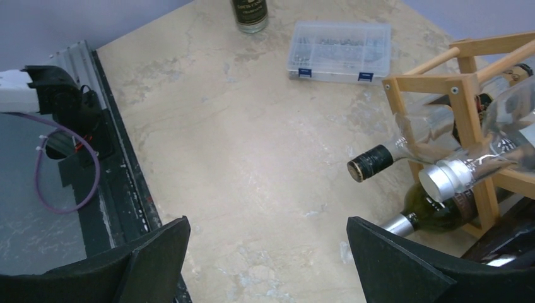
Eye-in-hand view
Question: so is the dark bottle at column 504, row 249 within 0.11 meters of the fingertips in a straight line or what?
(A) Yes
(B) No
Answer: (B)

Question: The wine rack at column 457, row 85 doesn't move. Which direction in the frame, up or down, does the dark bottle at column 504, row 249 have to travel to reach it?
(A) down
(B) up
Answer: (B)

Question: Name the horizontal side of the gripper, as seen in the picture, where the wine rack at column 457, row 85 is.
(A) right
(B) left
Answer: (A)

Question: Quick check: if the gripper pushes 0.3 meters straight ahead, do the fingertips stop short of the wine rack at column 457, row 85?
(A) No
(B) Yes
Answer: (A)

